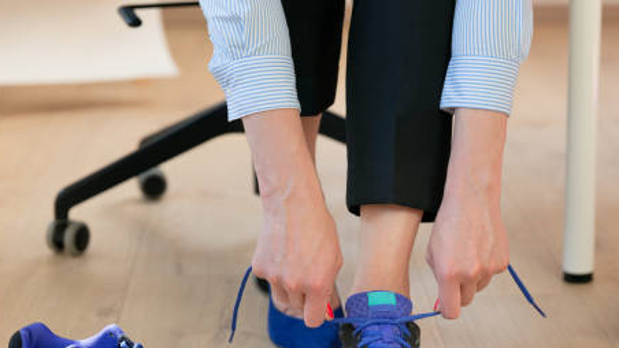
**Question:** Is the blue and white striped cuff at x=258, y=84 small enough across to fit a 0.2m opening? Return a boolean.
**Answer:** True

**Question:** How far off is the blue and white striped cuff at x=258, y=84 from whoever took this picture in metres? Leave out the unit.
**Answer:** 1.62

**Question:** Looking at this photo, what's the depth of the black chair swivel base at x=148, y=169 in metres? Leave out the unit.
**Answer:** 2.21

